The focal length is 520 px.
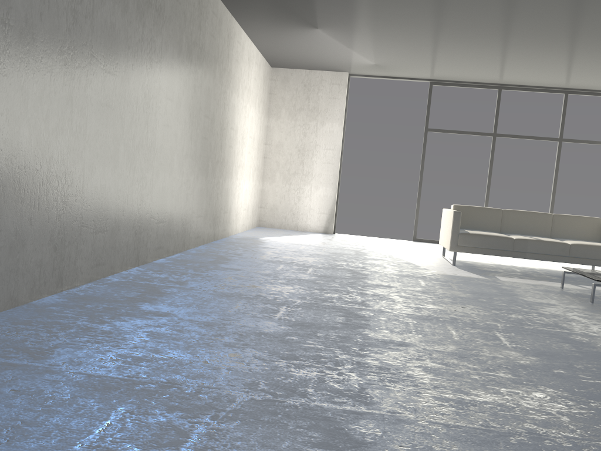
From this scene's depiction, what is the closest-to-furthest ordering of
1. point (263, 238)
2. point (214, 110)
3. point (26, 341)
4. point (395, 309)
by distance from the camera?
point (26, 341) < point (395, 309) < point (214, 110) < point (263, 238)

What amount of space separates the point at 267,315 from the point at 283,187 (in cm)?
549

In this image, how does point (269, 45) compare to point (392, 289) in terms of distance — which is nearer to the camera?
point (392, 289)

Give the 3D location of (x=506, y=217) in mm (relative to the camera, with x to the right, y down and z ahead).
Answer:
(2415, -93, 6109)

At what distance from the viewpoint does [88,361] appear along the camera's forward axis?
192cm

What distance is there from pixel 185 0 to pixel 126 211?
191cm

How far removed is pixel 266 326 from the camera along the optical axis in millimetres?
2596

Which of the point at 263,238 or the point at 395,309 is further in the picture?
the point at 263,238

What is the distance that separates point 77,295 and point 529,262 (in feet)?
18.3

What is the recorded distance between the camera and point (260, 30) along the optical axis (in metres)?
6.20

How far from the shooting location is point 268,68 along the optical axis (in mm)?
7892

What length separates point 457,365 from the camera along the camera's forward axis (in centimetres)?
226

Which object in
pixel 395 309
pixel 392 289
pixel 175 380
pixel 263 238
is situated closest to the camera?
pixel 175 380

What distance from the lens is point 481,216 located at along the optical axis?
6138mm

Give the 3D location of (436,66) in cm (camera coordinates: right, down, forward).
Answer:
(186, -218, 710)

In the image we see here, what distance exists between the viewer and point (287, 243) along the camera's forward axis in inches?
250

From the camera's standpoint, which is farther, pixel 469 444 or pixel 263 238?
pixel 263 238

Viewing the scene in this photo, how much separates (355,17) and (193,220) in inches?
106

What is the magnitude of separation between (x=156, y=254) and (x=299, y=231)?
4.03m

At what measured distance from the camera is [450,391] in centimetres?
194

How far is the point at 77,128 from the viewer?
292cm

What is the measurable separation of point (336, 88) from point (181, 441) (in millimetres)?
7191

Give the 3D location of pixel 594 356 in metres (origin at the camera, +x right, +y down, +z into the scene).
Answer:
(1.46, 0.65, 2.59)
